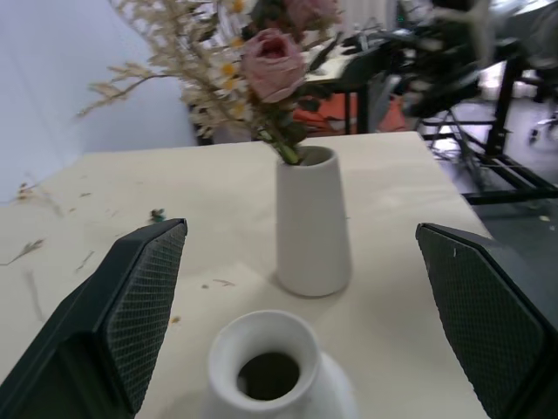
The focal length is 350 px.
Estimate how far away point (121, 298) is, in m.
0.063
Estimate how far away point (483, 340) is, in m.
0.071
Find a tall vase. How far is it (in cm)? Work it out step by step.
Position in the image: (305, 255)
Opposite edges: (311, 146), (314, 296)
Size in the image = √((314 - 311)² + (296 - 146)²) = 150 px
Actual size ≈ 15.2 cm
Depth = focal length · actual size / size in the image = 350 · 15.2 / 150 = 35.5 cm
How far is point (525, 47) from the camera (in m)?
0.305
